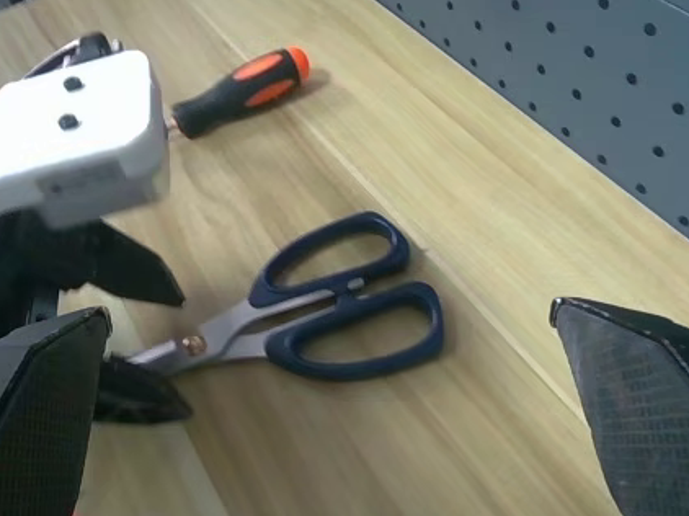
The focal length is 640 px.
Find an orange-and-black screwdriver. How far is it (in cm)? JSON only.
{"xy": [266, 79], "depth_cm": 37.4}
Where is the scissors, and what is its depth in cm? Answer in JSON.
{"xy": [219, 343], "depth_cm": 28.4}
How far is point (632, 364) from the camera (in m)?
0.08
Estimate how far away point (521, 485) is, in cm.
23.4
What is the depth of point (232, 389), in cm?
27.4
